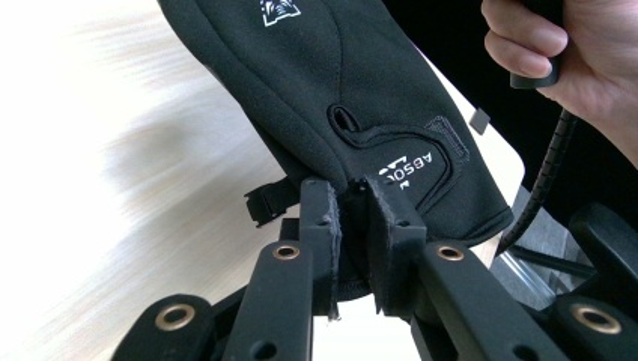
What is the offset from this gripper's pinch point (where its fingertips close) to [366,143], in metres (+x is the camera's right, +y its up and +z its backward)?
(0.008, 0.020, -0.011)

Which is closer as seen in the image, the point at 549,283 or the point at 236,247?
the point at 236,247

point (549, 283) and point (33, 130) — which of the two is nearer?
point (33, 130)

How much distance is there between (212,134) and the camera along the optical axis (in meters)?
0.225

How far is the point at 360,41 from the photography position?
143mm

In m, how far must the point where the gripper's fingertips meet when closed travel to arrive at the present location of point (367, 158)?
0.020

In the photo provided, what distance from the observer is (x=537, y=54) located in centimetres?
17.1

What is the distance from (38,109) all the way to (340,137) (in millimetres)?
181

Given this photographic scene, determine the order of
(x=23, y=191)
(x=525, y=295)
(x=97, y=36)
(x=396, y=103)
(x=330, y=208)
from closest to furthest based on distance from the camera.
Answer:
(x=330, y=208) → (x=396, y=103) → (x=23, y=191) → (x=97, y=36) → (x=525, y=295)

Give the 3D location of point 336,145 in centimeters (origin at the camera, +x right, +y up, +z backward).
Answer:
(0.7, 1.2, -11.4)

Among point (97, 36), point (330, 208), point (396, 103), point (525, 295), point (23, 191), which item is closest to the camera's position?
point (330, 208)

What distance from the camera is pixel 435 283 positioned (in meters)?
0.065

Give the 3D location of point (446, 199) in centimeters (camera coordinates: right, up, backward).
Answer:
(5.5, -0.8, -13.9)

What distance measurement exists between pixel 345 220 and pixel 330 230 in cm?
2.6

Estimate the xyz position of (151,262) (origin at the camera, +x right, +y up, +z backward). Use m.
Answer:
(-0.089, -0.044, -0.173)

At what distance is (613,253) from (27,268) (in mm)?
442

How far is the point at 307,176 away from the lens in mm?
106

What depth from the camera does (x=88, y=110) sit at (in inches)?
7.66

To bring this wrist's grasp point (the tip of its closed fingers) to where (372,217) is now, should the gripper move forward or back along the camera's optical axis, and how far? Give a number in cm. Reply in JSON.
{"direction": "back", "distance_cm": 2.0}

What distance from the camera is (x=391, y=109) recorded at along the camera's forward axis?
13.9 centimetres

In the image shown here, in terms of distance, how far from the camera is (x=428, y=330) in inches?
2.77

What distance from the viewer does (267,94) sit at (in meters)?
0.097

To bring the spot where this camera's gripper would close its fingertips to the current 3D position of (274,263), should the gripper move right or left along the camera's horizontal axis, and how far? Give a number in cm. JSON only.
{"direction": "left", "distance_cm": 2.0}

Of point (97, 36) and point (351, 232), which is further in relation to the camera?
point (97, 36)

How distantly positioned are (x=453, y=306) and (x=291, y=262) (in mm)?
32

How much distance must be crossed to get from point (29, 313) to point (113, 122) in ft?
0.359
